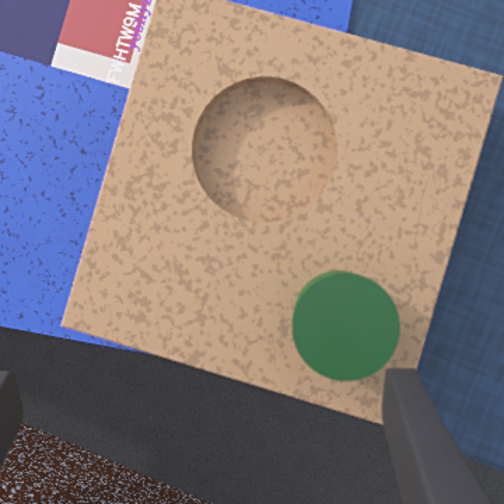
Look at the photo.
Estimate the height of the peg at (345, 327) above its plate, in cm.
3
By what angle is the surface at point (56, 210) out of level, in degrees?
0
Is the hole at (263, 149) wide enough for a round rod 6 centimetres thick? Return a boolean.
False
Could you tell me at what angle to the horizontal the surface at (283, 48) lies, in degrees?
0
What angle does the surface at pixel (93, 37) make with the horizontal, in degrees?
0
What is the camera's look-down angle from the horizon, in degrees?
85
